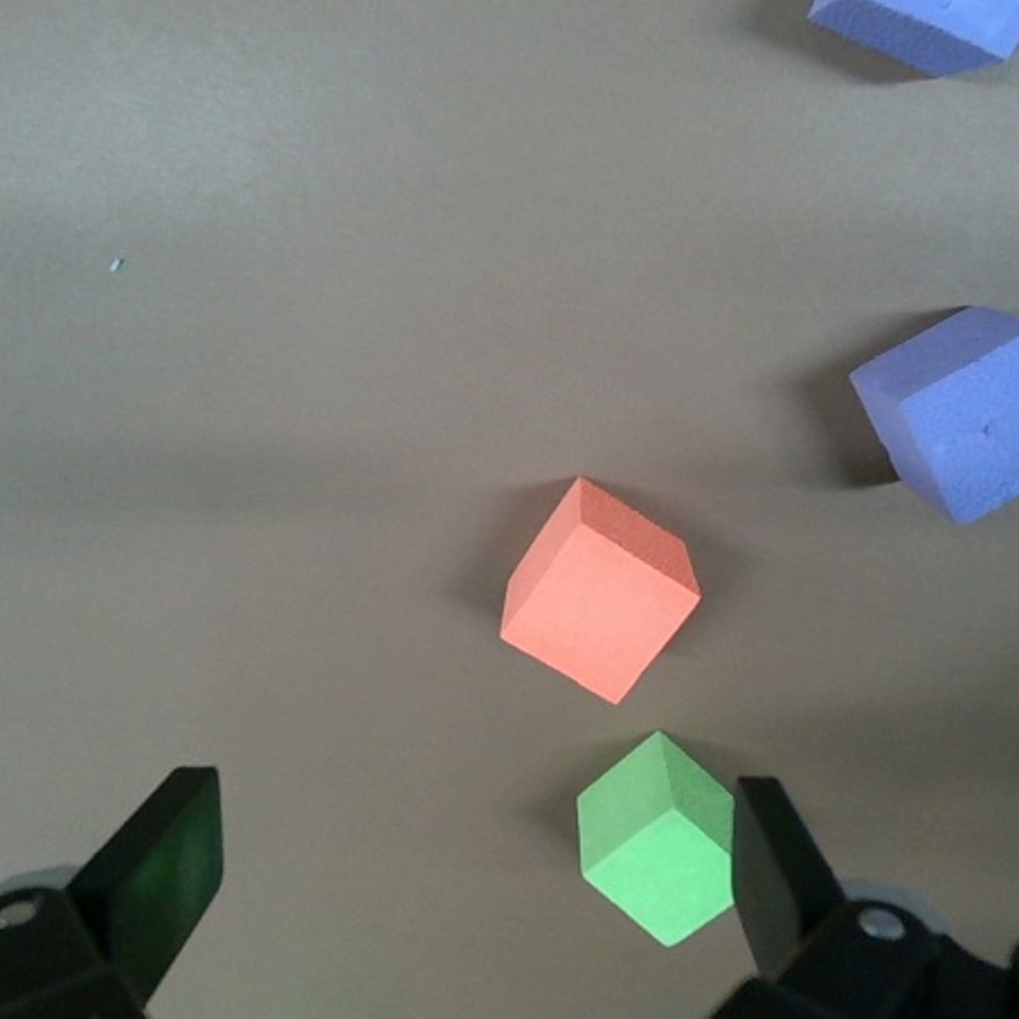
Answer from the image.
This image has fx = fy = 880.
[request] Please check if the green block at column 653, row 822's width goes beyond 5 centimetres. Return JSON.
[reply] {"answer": true}
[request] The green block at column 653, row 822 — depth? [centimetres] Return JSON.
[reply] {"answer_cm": 39.3}
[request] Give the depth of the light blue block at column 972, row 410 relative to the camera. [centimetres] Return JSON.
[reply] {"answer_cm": 32.4}
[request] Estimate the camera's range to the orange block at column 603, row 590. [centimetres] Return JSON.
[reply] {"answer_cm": 35.7}
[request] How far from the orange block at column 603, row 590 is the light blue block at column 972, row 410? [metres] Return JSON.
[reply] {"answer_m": 0.156}
